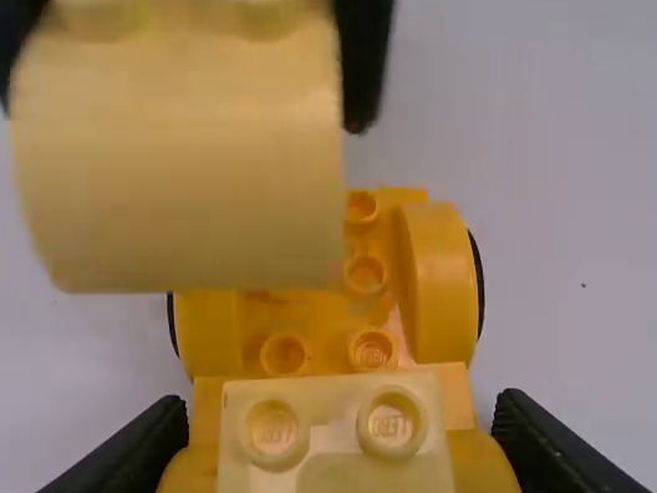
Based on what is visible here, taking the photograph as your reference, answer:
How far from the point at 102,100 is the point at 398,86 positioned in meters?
0.123

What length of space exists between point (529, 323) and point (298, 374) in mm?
61

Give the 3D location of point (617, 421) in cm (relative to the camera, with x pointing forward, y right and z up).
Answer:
(10.3, 6.3, -3.8)

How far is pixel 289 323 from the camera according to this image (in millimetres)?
93

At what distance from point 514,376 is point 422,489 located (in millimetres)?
53

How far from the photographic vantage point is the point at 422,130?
5.76 inches

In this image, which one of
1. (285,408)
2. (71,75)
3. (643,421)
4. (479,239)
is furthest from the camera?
(479,239)

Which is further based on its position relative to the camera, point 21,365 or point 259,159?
point 21,365

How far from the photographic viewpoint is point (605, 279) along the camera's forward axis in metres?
0.120

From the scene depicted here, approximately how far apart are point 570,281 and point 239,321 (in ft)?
0.272

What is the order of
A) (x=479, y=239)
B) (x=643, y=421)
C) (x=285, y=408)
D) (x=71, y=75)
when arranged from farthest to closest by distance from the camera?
(x=479, y=239)
(x=643, y=421)
(x=285, y=408)
(x=71, y=75)

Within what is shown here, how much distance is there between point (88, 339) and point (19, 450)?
0.086 feet

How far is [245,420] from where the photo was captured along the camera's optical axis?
0.068 m

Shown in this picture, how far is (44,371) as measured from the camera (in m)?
0.113

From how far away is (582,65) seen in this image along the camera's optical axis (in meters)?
0.159

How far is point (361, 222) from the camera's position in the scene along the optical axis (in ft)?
0.332

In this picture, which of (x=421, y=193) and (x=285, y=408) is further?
(x=421, y=193)

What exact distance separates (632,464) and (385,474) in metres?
0.066

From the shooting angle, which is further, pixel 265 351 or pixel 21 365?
pixel 21 365

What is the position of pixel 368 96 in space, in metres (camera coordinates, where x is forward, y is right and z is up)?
(0.057, 0.005, 0.018)

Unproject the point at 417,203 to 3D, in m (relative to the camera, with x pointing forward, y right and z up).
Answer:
(0.101, 0.019, 0.009)

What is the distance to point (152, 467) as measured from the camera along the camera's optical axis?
6.5 cm

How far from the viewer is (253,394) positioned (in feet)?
0.233
